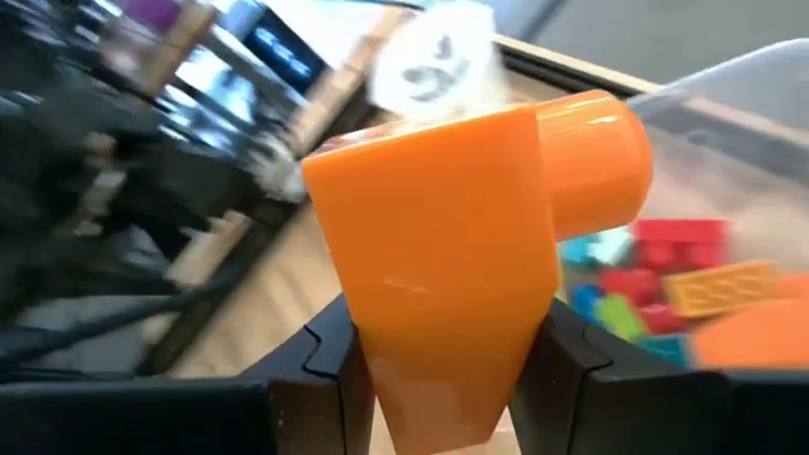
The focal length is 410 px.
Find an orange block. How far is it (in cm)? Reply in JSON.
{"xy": [712, 291], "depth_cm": 30.6}
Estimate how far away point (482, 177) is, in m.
0.071
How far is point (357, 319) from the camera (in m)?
0.076
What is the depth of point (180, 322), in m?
0.703
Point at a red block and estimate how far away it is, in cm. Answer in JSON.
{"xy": [633, 283], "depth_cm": 33.3}
